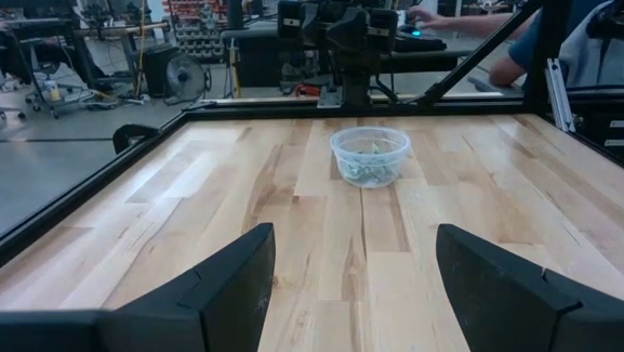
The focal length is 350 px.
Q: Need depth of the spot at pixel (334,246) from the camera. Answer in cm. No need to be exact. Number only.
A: 36
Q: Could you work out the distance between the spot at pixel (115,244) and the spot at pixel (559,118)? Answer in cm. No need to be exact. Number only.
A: 72
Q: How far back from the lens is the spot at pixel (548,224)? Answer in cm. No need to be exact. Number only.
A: 37
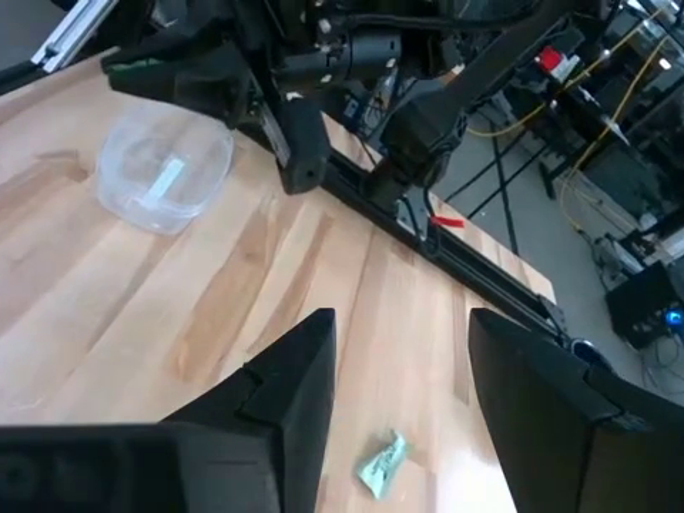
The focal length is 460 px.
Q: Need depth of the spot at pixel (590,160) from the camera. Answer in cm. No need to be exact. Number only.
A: 438
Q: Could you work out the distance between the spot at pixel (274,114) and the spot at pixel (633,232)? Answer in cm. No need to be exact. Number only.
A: 465
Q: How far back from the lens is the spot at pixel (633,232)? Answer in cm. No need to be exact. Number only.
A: 407
